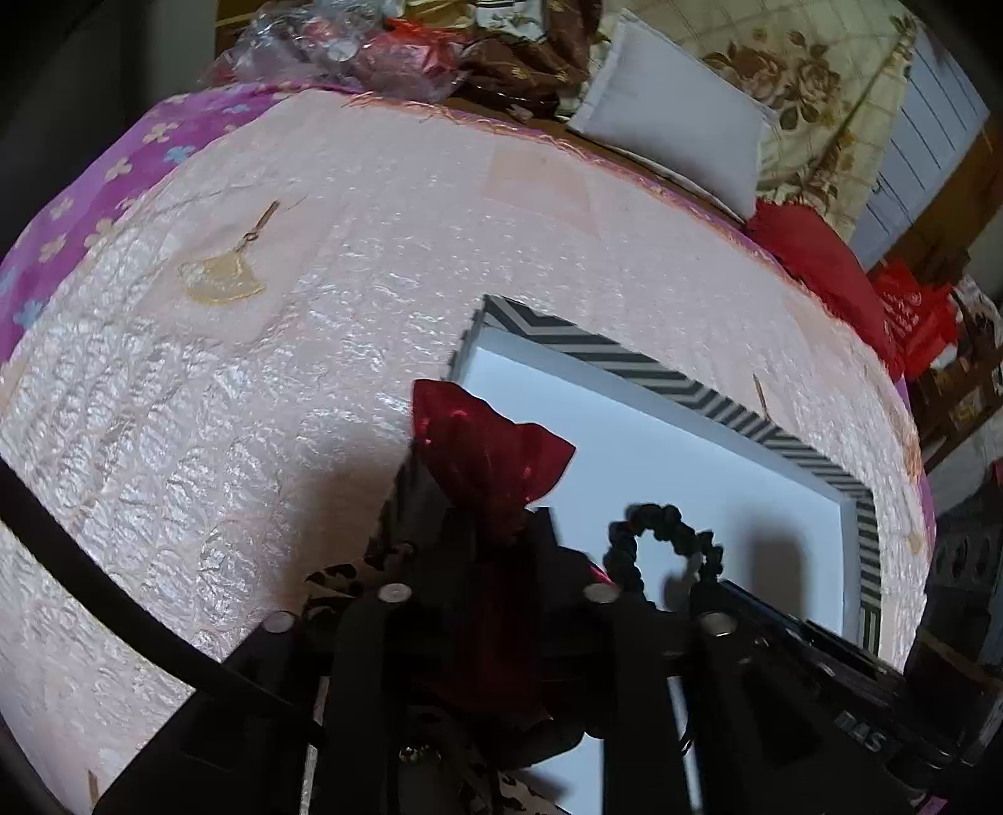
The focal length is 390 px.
Query: Between saying the white cushion at pixel x=705, y=140 is on the photo's right and saying it is on the photo's left, which is the mistake, the second or the first?
Result: the second
Query: Looking at this photo directly, which side of the picture is the white cushion at pixel x=705, y=140 on, right or left?
Result: right
